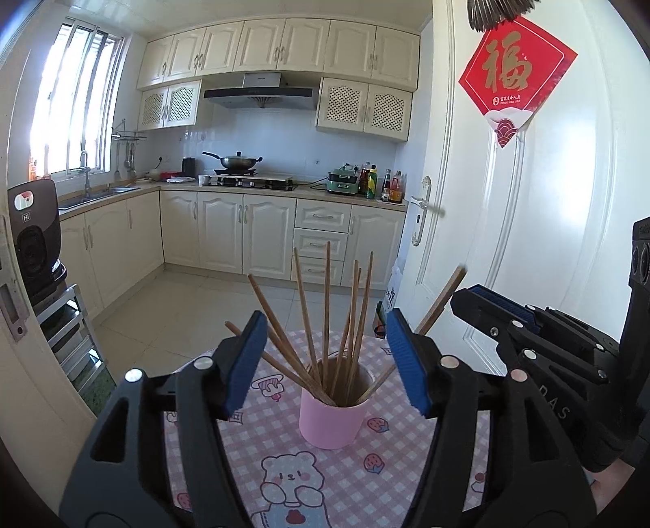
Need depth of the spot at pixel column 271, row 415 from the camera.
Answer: 0.29 meters.
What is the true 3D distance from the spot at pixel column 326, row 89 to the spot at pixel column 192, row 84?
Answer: My estimate is 1.22 meters.
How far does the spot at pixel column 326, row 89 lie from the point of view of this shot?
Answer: That's 1.72 meters.
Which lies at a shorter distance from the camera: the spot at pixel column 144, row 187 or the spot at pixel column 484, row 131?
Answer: The spot at pixel column 484, row 131 is closest.
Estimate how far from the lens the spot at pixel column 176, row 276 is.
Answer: Approximately 1.89 meters.
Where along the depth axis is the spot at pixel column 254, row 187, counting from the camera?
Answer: Somewhere near 1.84 meters.
